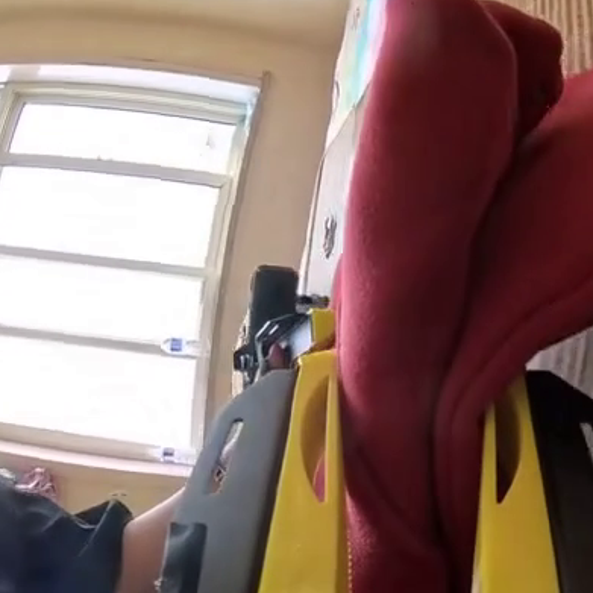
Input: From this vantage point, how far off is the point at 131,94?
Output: 2.15 meters.
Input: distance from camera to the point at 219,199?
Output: 2.17 meters.
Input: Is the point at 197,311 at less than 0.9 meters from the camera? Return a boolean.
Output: False
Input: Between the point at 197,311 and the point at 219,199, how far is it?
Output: 0.56 meters.
